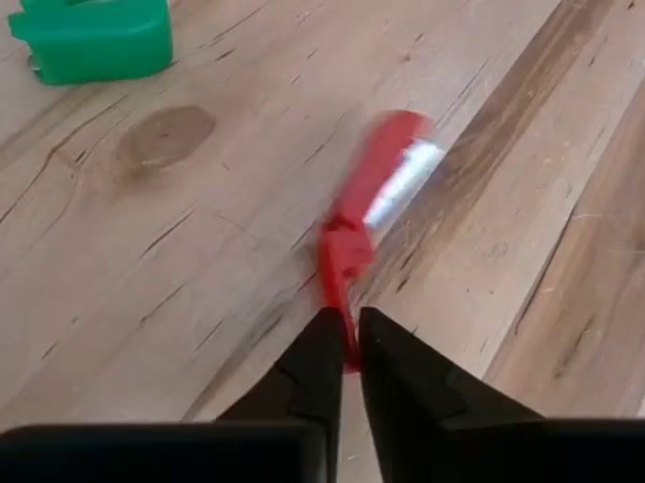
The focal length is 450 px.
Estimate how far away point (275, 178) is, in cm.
12.9
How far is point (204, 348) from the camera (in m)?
0.11
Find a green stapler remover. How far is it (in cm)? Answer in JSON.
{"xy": [90, 40], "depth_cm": 11.5}
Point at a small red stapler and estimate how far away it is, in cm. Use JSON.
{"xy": [366, 219], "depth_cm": 13.0}
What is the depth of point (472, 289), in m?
0.13
